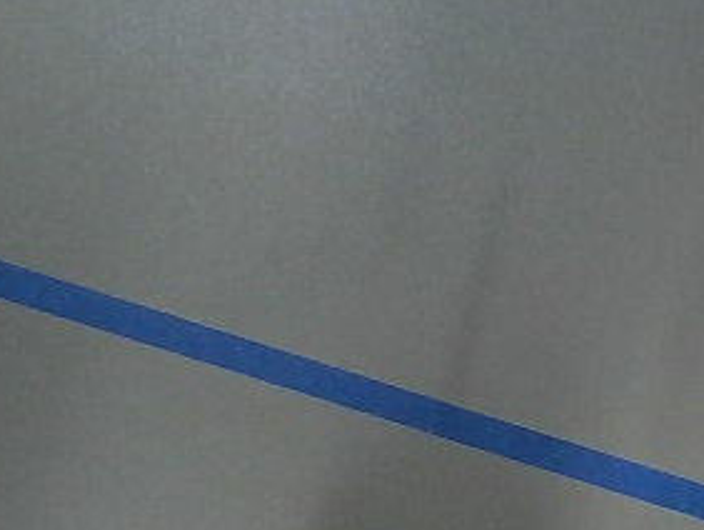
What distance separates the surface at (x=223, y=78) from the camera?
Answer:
34.0 cm
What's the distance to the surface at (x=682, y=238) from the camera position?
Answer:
34.8 cm
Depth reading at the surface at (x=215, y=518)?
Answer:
32.2 cm
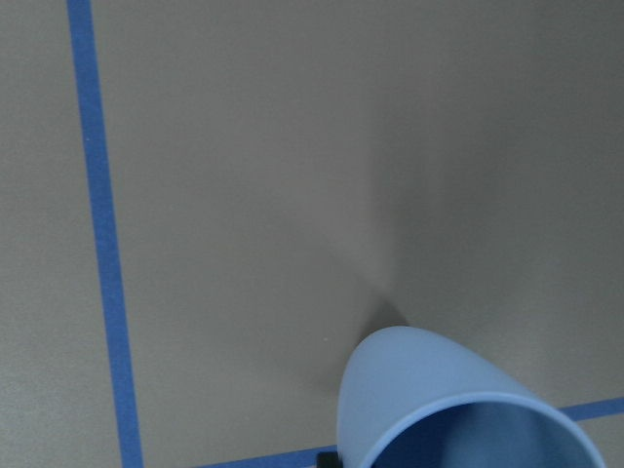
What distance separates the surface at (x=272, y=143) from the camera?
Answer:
21.8 cm
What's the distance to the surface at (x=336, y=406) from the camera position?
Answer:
23.7 cm
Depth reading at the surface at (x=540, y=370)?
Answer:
25.3 cm
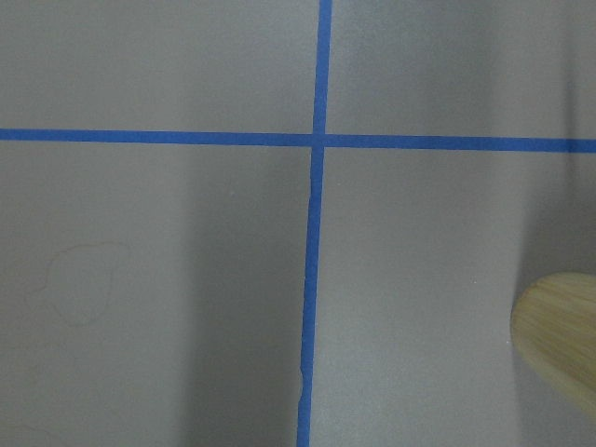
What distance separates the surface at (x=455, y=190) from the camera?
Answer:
32.2 cm
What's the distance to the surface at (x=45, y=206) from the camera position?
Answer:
36.8 cm
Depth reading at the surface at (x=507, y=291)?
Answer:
31.7 cm
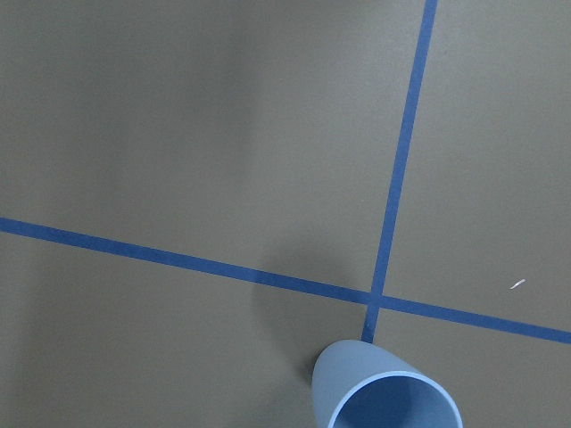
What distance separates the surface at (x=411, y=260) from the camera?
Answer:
33.9 cm
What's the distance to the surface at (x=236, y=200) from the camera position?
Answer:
32.2 cm
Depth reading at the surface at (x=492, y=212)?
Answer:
34.8 cm
